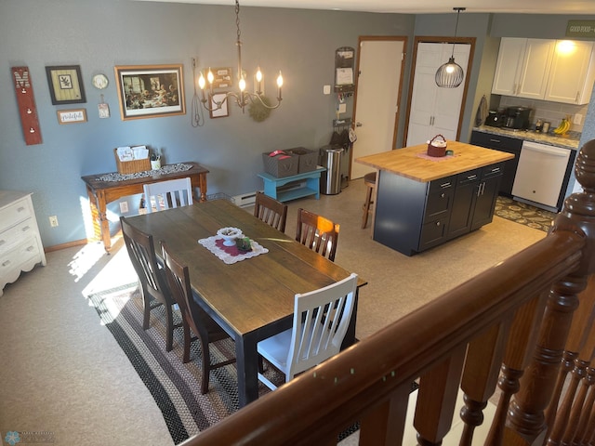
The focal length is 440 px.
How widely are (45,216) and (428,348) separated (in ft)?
15.4

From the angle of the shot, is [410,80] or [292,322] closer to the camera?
[292,322]

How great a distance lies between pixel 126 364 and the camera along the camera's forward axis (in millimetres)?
3008

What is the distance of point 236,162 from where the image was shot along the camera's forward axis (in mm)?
5469

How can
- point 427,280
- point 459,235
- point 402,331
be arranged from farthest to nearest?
point 459,235
point 427,280
point 402,331

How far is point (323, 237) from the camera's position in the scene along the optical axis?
2990 mm

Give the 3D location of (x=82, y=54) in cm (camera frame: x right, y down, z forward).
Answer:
(-202, -158, 413)

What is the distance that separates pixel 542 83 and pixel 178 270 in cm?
529

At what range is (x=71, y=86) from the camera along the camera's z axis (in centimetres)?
413

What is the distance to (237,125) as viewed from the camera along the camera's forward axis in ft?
17.5

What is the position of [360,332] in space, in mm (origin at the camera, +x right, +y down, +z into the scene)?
(476, 829, 3340)

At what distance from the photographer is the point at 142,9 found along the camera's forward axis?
4.31 m

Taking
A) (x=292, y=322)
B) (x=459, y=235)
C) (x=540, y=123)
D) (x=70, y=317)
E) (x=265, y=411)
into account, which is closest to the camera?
(x=265, y=411)

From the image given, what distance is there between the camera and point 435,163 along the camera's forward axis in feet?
14.5

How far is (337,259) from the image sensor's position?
4410mm

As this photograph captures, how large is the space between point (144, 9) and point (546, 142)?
4.79 meters

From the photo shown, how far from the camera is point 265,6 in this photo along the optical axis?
15.7 feet

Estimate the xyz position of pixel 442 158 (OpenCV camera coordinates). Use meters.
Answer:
(1.52, -0.68, 4.61)

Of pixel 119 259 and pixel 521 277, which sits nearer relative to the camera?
pixel 521 277

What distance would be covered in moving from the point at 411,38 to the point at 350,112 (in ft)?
5.04

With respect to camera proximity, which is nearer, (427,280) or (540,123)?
(427,280)

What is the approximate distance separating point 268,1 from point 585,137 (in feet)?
9.48

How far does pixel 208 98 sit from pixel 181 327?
2736 millimetres
